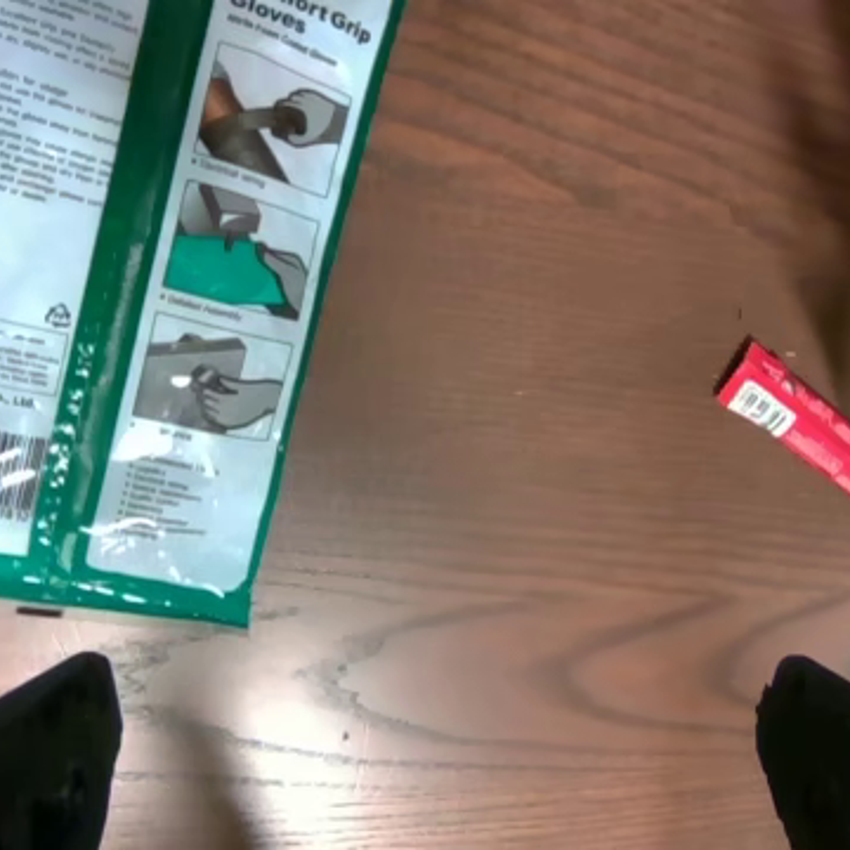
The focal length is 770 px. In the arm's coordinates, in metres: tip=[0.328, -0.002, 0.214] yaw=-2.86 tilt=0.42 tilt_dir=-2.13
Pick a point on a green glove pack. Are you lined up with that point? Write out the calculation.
Green glove pack: at (133, 260)
Where the gripper would land: (257, 420)
Gap right in the image ≈ -0.040 m
Gap up in the image ≈ 0.059 m
Image right, in the arm's axes = (cos(yaw), sin(yaw)) = (cos(-2.86), sin(-2.86)) = (-0.961, -0.278)
Image up, in the arm's axes = (-sin(yaw), cos(yaw)) = (0.278, -0.961)
Move = gap right × image right + gap up × image up = -0.040 × (-0.961, -0.278) + 0.059 × (0.278, -0.961) = (0.055, -0.046) m
New position = tip + move = (0.328, -0.002) + (0.055, -0.046) = (0.383, -0.048) m
Length of the move = √(0.055² + (-0.046)²) = 0.072 m
Lined up (within 0.02 m)? 0.072 ≥ 0.02, so no
